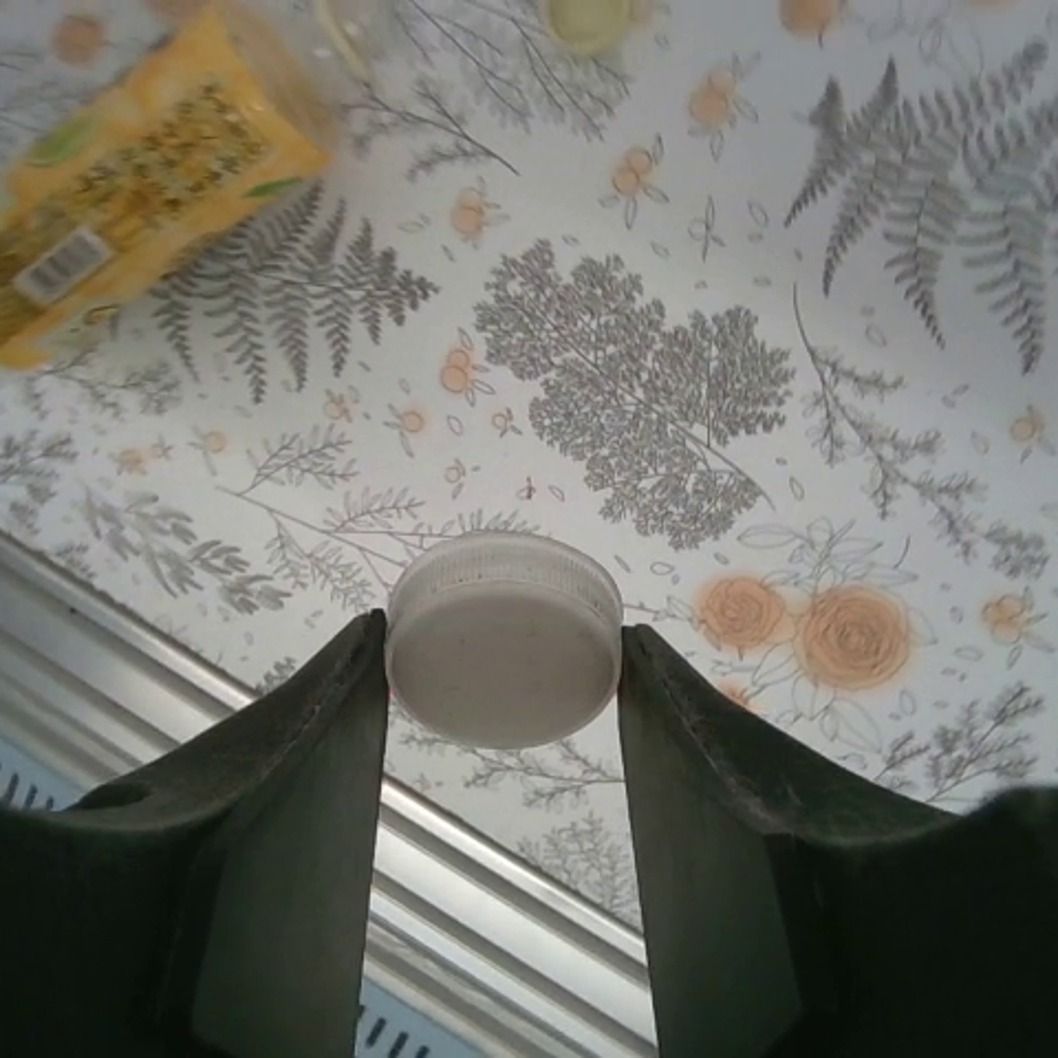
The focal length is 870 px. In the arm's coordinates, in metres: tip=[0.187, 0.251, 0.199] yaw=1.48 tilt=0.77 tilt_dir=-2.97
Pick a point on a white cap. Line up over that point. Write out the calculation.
White cap: pixel (503, 635)
Going straight down, the gripper lands at: (505, 637)
Gap right in the picture ≈ 0.004 m
Gap up in the picture ≈ 0.003 m
Picture right, in the arm's axes = (cos(yaw), sin(yaw)) = (cos(1.48), sin(1.48)) = (0.091, 0.996)
Picture up, in the arm's axes = (-sin(yaw), cos(yaw)) = (-0.996, 0.091)
Move = gap right × picture right + gap up × picture up = 0.004 × (0.091, 0.996) + 0.003 × (-0.996, 0.091) = (-0.003, 0.004) m
Target = tip + move = (0.187, 0.251) + (-0.003, 0.004) = (0.184, 0.255) m
Length of the move = √((-0.003)² + 0.004²) = 0.005 m
Lined up before the move (within 0.02 m)? 0.005 < 0.02, so yes
